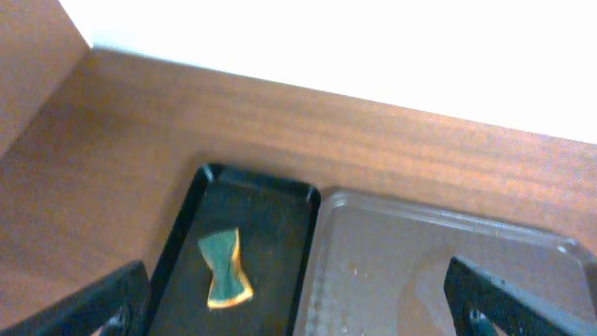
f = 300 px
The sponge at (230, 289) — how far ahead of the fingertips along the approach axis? 20.2 cm.
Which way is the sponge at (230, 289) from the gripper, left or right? Left, as far as I can tell.
